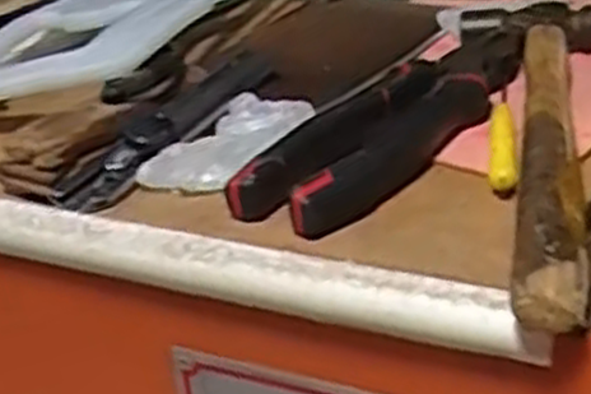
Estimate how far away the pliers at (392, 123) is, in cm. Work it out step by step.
Opposite edges: (247, 222), (521, 32)
True size across the line of sight ≈ 14.7 cm
Size in the image = √((521 − 247)² + (222 − 32)²) = 333 px
Focal length ≈ 1010 px
Distance from the camera = focal length × true size / size in the image = 1010 × 14.7 / 333 = 44.6 cm
